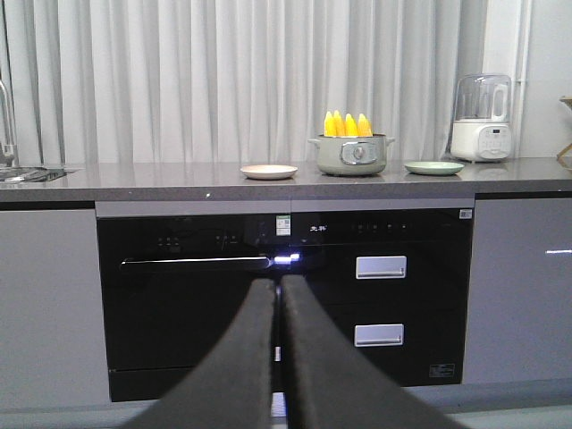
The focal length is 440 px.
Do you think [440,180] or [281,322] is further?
[440,180]

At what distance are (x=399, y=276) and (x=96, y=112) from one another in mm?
1398

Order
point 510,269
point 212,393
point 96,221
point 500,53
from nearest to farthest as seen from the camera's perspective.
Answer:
1. point 212,393
2. point 96,221
3. point 510,269
4. point 500,53

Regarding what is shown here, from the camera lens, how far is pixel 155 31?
6.061 feet

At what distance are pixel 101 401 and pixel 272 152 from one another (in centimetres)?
115.5

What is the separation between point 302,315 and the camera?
94 millimetres

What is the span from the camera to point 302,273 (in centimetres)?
135.8

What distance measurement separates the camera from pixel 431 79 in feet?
6.47

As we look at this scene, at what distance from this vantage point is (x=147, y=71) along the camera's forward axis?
1873mm

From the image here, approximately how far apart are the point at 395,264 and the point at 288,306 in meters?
1.35

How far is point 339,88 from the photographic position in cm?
193.5

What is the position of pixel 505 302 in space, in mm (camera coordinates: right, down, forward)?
(749, 345, 1456)

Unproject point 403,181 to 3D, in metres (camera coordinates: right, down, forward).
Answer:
(0.395, -0.046, 1.370)

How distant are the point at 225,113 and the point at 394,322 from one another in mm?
1097

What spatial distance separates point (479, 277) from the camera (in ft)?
4.68

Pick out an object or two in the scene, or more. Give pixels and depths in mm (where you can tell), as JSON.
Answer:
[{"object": "oven", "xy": [188, 295], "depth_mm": 1392}, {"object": "corn", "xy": [349, 124]}, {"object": "pale plate", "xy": [268, 171]}, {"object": "counter", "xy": [135, 180]}, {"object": "green plate", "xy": [434, 167]}, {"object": "pot", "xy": [351, 157], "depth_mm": 1480}]

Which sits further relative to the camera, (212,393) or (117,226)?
(117,226)

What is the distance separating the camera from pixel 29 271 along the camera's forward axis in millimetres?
1336
